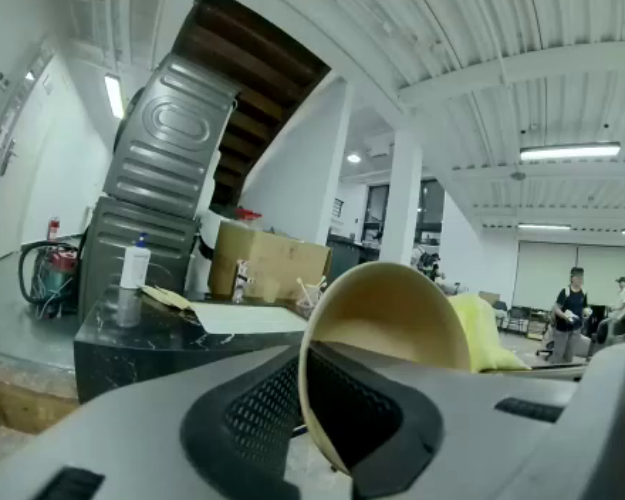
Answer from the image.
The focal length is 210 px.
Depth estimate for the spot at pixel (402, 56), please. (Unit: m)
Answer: approx. 1.372 m
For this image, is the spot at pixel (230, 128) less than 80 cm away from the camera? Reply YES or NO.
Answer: NO
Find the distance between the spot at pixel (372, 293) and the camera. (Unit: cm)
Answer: approx. 14.1 cm
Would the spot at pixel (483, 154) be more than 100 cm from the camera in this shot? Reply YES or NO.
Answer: YES
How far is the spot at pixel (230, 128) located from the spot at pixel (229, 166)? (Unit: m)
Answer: approx. 0.480 m
